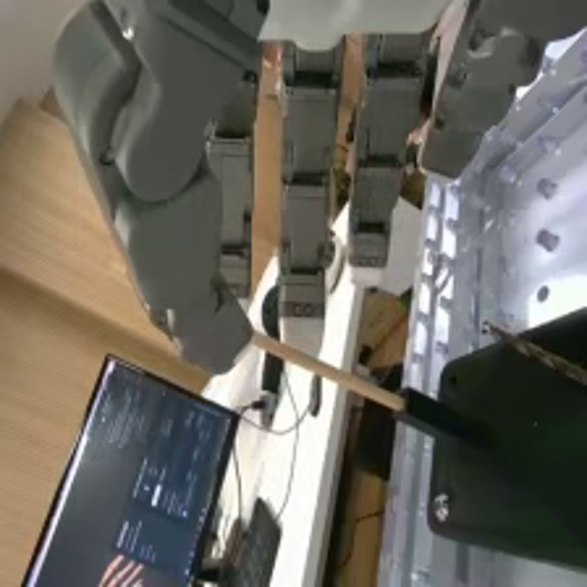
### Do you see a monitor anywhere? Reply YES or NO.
YES

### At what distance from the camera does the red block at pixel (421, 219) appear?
not in the image

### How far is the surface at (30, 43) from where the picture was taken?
roughly 237.8 cm

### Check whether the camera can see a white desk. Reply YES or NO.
YES

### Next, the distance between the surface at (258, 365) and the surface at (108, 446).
roughly 37.6 cm

